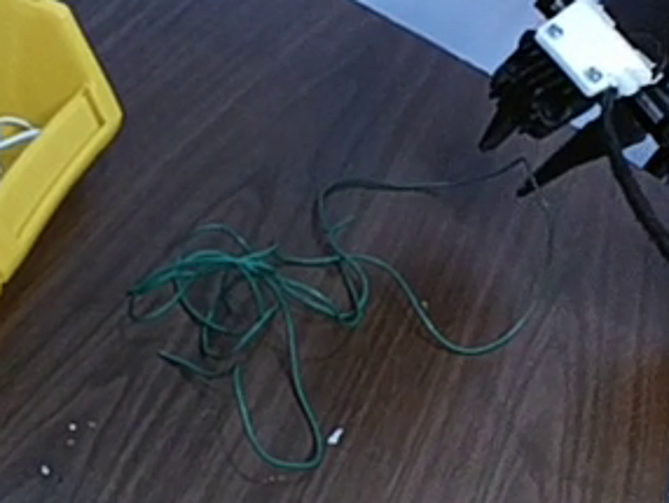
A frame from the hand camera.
Would you say the point at <29, 195> sits under 70 centimeters away from the camera? Return JSON.
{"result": true}
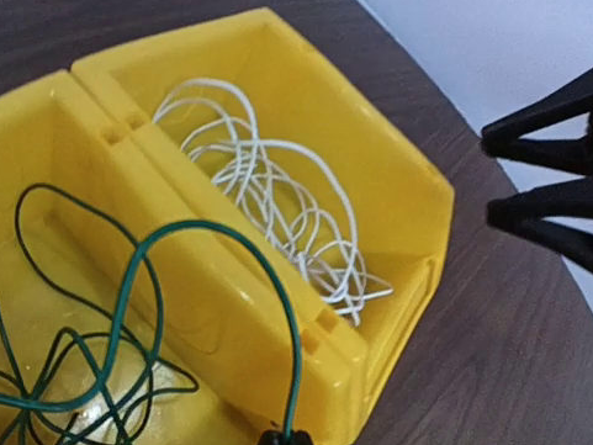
Would you say the point at <229, 322> sits under 7 centimeters away from the camera? Return JSON.
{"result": false}
